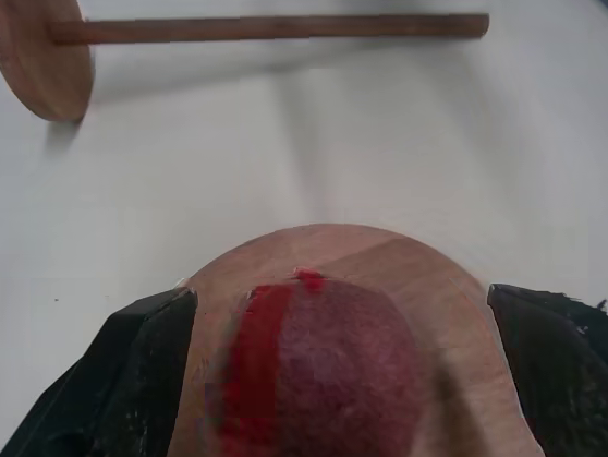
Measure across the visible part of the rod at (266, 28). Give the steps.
Real size ~ 24.2 cm
Edge pixels: (48, 32), (488, 25)
Size in the image = sqrt((488 - 48)**2 + (32 - 25)**2) = 440 px
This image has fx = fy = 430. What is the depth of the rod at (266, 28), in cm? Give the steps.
Depth = focal length * real size / size in the image = 430 * 24.2 / 440 = 23.6 cm
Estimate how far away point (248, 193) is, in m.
0.209
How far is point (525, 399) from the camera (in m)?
0.087
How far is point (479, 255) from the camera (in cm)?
17.4
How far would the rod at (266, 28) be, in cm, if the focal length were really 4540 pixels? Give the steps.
Depth = focal length * real size / size in the image = 4540 * 24.2 / 440 = 249.7 cm
